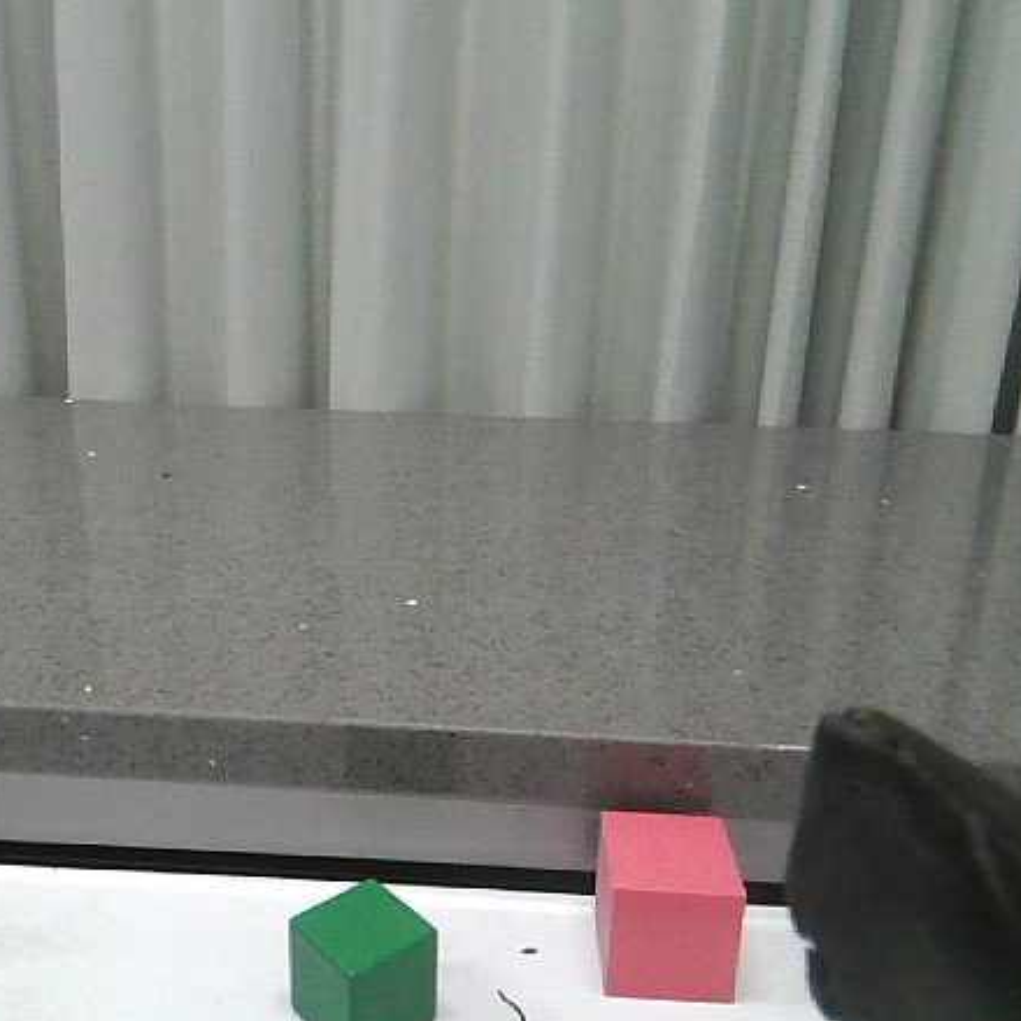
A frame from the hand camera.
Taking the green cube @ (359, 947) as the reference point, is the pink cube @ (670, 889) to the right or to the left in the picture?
right
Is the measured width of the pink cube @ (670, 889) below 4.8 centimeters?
no
